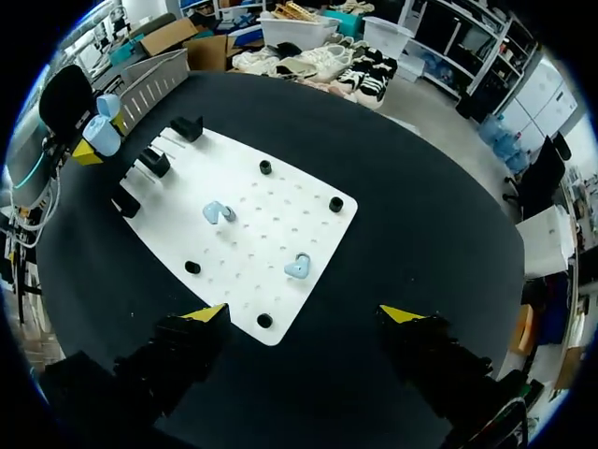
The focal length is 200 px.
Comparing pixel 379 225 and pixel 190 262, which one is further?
pixel 379 225

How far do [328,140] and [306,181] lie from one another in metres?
0.074

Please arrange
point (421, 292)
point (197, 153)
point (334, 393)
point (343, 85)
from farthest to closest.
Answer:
point (343, 85) > point (197, 153) > point (421, 292) > point (334, 393)

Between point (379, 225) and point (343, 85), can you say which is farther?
point (343, 85)

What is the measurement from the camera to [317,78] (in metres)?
0.579

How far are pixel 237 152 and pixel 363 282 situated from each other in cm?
19.2

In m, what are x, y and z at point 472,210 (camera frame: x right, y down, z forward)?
(0.250, -0.037, 0.210)

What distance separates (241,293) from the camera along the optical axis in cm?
15.9

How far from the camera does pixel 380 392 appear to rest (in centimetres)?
14.1

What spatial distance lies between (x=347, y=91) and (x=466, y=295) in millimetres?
731

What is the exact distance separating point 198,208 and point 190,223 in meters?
0.018

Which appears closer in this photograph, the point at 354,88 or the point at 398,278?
the point at 398,278

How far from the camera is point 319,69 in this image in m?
0.563

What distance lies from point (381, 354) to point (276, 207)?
17.6cm

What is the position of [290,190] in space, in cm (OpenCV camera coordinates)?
(-1.3, -4.3, 18.9)

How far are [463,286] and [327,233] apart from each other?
0.187 meters

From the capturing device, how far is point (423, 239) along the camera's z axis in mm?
191

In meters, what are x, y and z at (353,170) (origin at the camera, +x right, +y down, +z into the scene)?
(0.057, -0.073, 0.211)

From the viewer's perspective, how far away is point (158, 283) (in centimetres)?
16.2

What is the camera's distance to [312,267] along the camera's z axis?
0.169 m

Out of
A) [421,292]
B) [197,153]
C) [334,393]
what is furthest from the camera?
[197,153]

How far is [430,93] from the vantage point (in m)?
1.628

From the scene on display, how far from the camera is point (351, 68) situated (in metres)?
0.574
